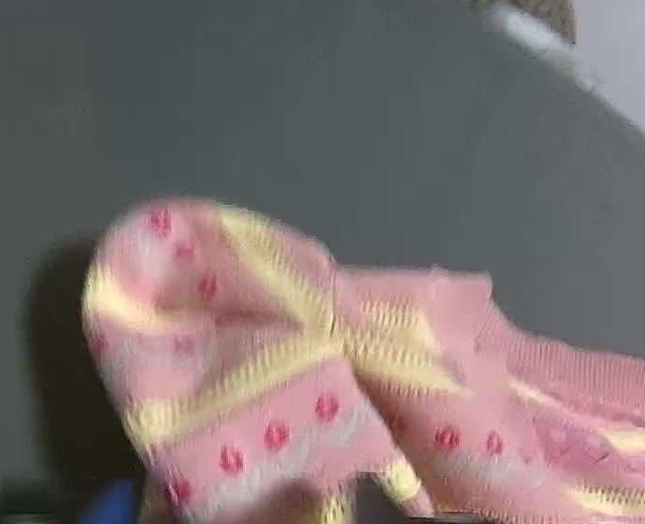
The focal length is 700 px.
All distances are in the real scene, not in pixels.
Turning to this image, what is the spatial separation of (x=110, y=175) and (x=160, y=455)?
119mm

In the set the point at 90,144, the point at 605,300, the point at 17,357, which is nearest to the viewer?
the point at 17,357

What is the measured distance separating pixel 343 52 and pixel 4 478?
29.4 centimetres

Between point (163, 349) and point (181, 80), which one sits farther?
point (181, 80)

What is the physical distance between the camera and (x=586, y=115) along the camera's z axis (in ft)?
1.593

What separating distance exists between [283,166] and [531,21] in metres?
1.347

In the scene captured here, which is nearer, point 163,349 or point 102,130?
point 163,349

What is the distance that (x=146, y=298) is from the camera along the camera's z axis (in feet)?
0.592

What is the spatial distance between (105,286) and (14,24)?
163mm

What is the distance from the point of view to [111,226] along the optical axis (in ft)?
0.711

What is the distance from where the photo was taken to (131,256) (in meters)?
0.183

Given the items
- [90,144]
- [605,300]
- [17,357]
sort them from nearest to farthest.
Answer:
[17,357], [90,144], [605,300]

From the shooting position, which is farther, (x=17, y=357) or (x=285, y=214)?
(x=285, y=214)

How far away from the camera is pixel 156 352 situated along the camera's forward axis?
0.557ft

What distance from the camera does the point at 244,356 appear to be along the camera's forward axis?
0.168 m

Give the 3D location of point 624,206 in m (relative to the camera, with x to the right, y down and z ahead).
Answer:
(0.189, -0.038, 0.407)

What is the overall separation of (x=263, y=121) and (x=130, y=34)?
7.6cm

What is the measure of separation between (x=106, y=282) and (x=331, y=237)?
0.330ft

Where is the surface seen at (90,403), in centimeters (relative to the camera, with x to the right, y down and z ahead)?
(-6.0, 3.7, 17.2)

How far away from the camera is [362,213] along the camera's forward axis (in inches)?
10.94

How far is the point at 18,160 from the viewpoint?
0.219 m

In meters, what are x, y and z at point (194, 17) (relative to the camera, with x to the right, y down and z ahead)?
(-0.062, -0.125, 0.335)

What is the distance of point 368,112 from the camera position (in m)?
0.338
